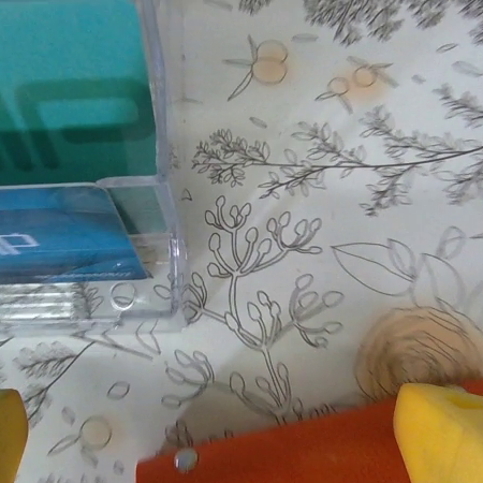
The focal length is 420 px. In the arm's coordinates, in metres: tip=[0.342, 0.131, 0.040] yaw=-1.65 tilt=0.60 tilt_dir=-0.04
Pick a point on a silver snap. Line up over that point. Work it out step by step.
Silver snap: at (187, 457)
Spot straight below the gripper: (213, 386)
Error right in the image ≈ -0.007 m
Error up in the image ≈ -0.017 m
Image right, in the arm's axes = (cos(yaw), sin(yaw)) = (cos(-1.65), sin(-1.65)) = (-0.079, -0.997)
Image up, in the arm's axes = (-sin(yaw), cos(yaw)) = (0.997, -0.079)
Move = error right * image right + error up * image up = -0.007 * (-0.079, -0.997) + (-0.017) * (0.997, -0.079) = (-0.016, 0.008) m
New position = tip + move = (0.342, 0.131) + (-0.016, 0.008) = (0.326, 0.139) m
Length of the move = sqrt((-0.016)^2 + 0.008^2) = 0.018 m
Lined up before the move (within 0.02 m)? 0.018 < 0.02, so yes
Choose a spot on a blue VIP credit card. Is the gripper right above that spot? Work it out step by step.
Blue VIP credit card: at (54, 233)
Spot straight below the gripper: (213, 386)
Error right in the image ≈ -0.033 m
Error up in the image ≈ 0.038 m
Image right, in the arm's axes = (cos(yaw), sin(yaw)) = (cos(-1.65), sin(-1.65)) = (-0.079, -0.997)
Image up, in the arm's axes = (-sin(yaw), cos(yaw)) = (0.997, -0.079)
Move = error right * image right + error up * image up = -0.033 * (-0.079, -0.997) + 0.038 * (0.997, -0.079) = (0.040, 0.030) m
New position = tip + move = (0.342, 0.131) + (0.040, 0.030) = (0.382, 0.161) m
Length of the move = sqrt(0.040^2 + 0.030^2) = 0.050 m
Lined up (within 0.02 m)? 0.050 >= 0.02, so no
